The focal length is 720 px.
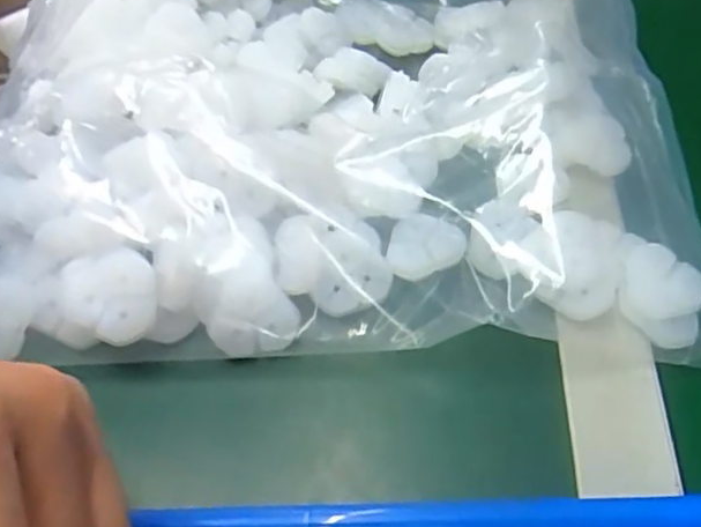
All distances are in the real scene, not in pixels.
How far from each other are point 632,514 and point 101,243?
0.772ft

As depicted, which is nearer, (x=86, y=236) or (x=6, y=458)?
(x=6, y=458)

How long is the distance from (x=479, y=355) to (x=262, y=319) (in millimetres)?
92

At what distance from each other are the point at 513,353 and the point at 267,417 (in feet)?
0.360

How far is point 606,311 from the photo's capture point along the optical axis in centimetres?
30.6

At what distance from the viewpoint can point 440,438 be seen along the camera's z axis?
1.012ft

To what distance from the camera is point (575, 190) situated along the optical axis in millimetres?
358

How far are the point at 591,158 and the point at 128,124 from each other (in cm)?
22.6

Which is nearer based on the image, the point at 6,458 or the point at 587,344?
the point at 6,458

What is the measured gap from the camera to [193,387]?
31.3 cm

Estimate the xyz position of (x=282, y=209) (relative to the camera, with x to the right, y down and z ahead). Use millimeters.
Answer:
(-32, -25, 346)

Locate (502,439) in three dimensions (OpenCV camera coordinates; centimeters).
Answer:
(6.6, 7.6, 30.4)

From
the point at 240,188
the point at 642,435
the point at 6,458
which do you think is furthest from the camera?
the point at 240,188

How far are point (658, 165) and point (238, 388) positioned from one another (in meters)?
0.232

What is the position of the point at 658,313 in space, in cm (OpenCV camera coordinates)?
(13.5, 2.2, 30.3)

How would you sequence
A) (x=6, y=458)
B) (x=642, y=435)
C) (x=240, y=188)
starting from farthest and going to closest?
(x=240, y=188) → (x=642, y=435) → (x=6, y=458)

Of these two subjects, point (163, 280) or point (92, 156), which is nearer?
point (163, 280)

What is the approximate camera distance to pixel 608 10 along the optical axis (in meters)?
0.408

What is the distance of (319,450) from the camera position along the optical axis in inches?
12.37

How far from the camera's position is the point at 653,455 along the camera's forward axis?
0.292m

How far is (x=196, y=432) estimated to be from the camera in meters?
0.316

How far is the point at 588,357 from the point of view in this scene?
0.982 feet

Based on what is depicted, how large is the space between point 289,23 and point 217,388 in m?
0.223
